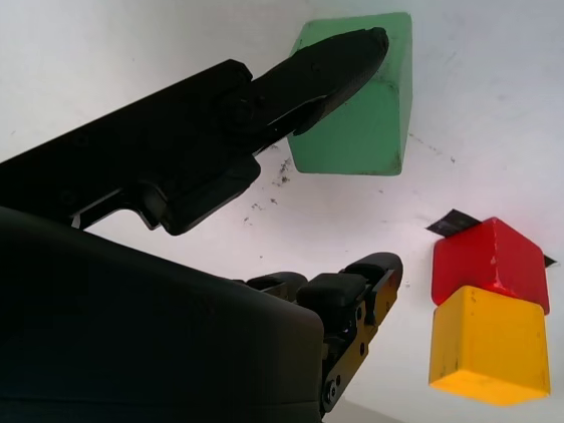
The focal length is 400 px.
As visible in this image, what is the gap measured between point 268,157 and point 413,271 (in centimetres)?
15.2

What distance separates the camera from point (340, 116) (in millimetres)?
151

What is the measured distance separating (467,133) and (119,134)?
17.9 cm

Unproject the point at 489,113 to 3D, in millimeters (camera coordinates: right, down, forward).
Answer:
(101, -48, 189)

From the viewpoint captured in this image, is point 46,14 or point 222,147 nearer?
point 222,147

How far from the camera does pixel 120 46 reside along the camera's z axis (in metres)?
0.22

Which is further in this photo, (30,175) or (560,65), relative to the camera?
(560,65)

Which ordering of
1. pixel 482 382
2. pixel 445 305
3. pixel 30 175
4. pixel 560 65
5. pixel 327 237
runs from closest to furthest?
pixel 30 175 → pixel 560 65 → pixel 482 382 → pixel 445 305 → pixel 327 237

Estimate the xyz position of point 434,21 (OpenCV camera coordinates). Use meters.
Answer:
(0.064, -0.080, 0.164)

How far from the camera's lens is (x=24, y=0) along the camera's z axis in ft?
0.72

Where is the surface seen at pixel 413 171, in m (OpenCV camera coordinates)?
(0.078, -0.024, 0.233)

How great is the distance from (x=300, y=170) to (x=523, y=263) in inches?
6.25

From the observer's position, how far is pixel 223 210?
0.33 meters

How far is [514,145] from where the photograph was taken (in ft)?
0.65

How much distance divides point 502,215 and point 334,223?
0.367 ft

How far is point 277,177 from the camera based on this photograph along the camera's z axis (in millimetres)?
274

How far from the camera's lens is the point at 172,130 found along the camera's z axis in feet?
0.28

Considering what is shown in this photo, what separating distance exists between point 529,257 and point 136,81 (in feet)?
0.87

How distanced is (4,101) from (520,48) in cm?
33.6

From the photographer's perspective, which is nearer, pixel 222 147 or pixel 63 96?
pixel 222 147

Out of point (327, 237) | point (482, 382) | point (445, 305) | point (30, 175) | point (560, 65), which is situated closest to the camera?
point (30, 175)

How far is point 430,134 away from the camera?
20.9 centimetres

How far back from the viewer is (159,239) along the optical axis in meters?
0.40
